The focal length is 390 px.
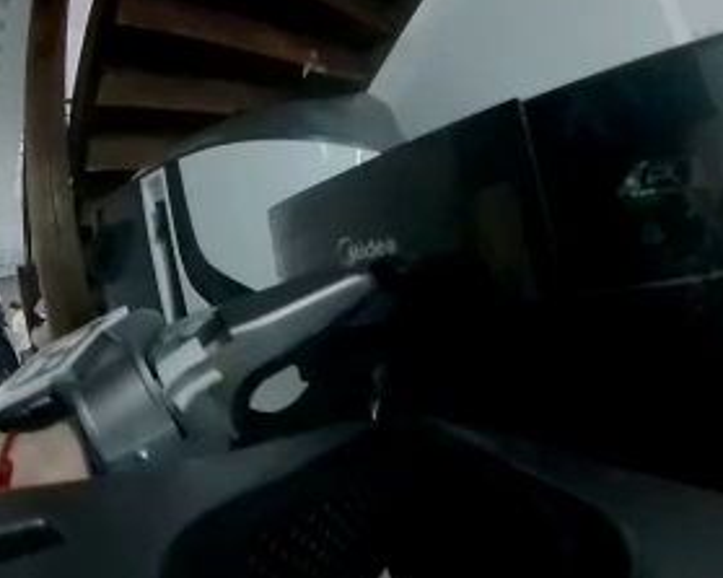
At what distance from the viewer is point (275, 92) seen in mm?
1617

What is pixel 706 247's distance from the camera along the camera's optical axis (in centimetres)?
11.4

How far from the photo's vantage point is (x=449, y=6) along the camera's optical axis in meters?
1.474

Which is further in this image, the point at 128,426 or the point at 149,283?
the point at 149,283

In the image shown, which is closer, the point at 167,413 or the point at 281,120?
the point at 167,413

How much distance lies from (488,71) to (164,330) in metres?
1.754

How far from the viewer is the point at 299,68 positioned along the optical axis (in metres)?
1.503

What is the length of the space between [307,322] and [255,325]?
2.3 centimetres

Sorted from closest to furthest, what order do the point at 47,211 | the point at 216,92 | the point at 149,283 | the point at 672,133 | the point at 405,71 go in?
the point at 672,133 < the point at 149,283 < the point at 47,211 < the point at 216,92 < the point at 405,71

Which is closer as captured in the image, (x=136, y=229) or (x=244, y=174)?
(x=244, y=174)

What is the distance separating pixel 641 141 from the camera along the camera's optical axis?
0.121m

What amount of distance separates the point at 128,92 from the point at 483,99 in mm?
1418

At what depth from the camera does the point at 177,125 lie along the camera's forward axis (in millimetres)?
1457

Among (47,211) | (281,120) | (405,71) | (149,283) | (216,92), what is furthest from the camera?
(405,71)

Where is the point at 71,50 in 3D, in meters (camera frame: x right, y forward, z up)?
(-1.207, 1.230, 0.897)

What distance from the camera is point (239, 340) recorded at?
16.1cm

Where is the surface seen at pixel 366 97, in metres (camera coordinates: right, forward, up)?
(0.004, 0.654, 0.346)

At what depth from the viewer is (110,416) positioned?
131mm

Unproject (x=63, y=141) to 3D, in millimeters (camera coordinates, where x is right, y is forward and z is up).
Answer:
(-1128, 1231, 502)

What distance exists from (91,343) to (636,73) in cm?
24.7

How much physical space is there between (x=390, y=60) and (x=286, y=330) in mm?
1929

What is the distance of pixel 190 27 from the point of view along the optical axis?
1.096 meters

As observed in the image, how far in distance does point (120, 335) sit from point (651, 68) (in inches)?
9.62
